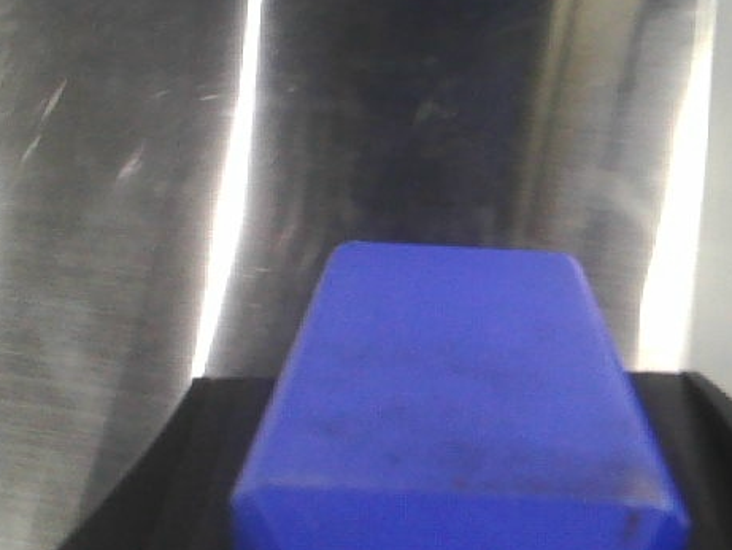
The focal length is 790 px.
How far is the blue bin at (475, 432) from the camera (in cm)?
8.1
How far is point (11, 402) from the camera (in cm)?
23.3
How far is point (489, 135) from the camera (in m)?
0.269
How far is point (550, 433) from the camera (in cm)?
8.1
